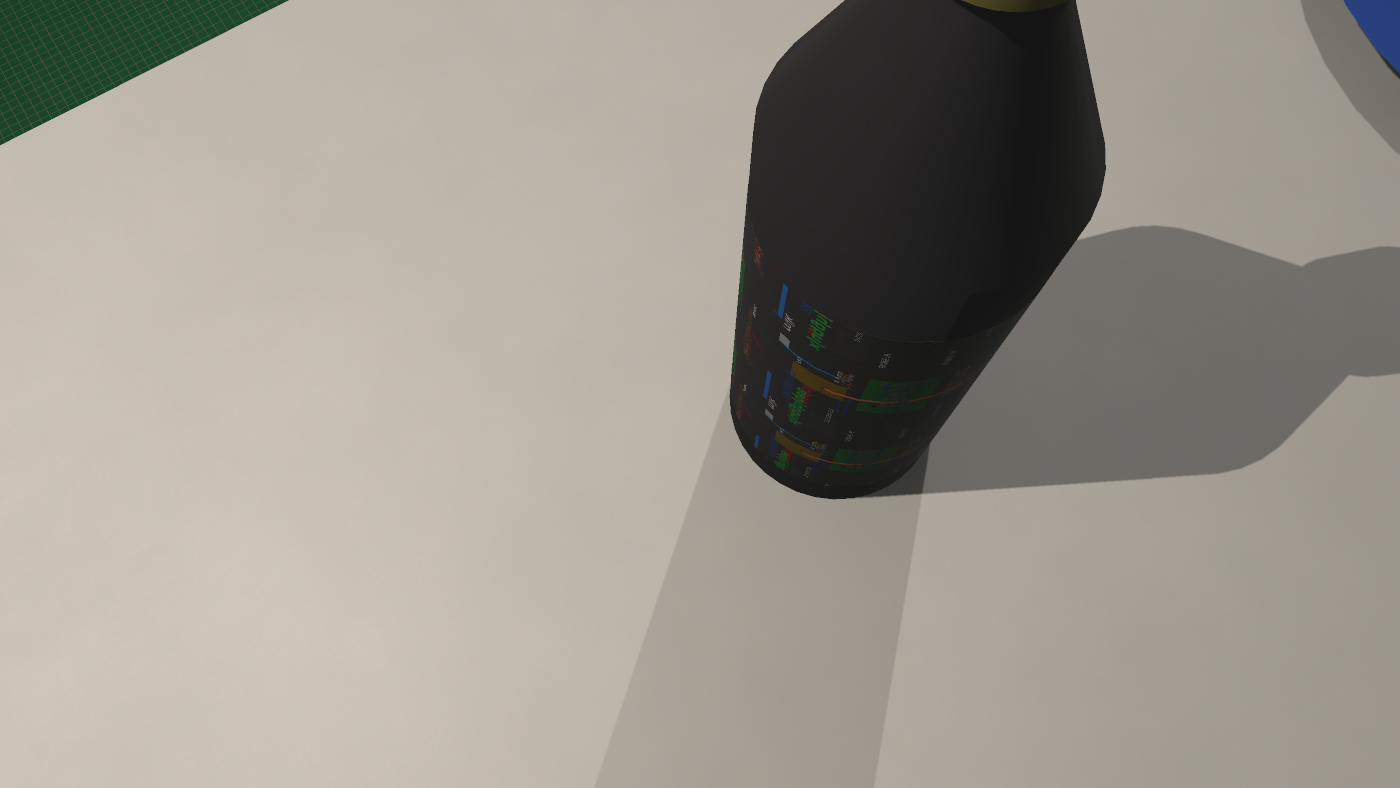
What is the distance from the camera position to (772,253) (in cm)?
20.1

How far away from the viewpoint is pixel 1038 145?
0.533ft

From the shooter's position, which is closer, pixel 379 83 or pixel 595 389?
pixel 595 389

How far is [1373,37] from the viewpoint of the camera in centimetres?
36.3

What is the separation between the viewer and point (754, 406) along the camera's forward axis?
0.281 meters

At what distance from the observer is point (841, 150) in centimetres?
17.0

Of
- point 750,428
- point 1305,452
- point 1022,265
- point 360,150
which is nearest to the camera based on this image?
point 1022,265

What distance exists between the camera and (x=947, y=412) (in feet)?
0.853

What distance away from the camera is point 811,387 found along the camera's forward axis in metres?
0.237

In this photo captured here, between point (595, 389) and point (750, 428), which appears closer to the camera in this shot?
point (750, 428)

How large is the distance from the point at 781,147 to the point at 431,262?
7.82 inches

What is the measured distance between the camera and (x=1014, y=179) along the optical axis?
0.165 metres

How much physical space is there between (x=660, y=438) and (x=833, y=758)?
0.369 feet

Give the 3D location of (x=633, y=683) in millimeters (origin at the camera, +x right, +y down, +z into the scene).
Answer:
(-20, 88, 296)

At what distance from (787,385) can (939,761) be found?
0.422ft

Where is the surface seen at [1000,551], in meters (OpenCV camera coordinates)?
(0.096, 0.050, 0.311)

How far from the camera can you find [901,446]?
270mm

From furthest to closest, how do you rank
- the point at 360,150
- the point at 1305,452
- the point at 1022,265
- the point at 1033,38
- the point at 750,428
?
the point at 360,150 → the point at 1305,452 → the point at 750,428 → the point at 1022,265 → the point at 1033,38

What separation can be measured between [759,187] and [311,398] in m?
0.202

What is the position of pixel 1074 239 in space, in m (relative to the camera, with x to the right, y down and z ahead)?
(0.070, -0.029, 0.183)

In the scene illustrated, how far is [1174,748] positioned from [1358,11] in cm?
28.2

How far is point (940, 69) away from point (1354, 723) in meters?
0.259

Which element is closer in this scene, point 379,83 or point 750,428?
point 750,428
